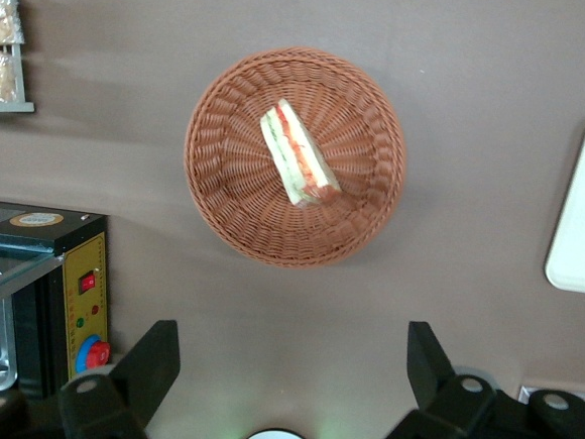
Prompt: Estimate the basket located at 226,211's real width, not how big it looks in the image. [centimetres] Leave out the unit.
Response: 29.0

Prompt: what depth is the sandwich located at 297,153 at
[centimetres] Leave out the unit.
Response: 47.2

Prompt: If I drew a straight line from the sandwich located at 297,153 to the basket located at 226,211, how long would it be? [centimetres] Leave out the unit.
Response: 15.8

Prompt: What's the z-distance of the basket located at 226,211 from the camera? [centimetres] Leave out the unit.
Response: 56.2

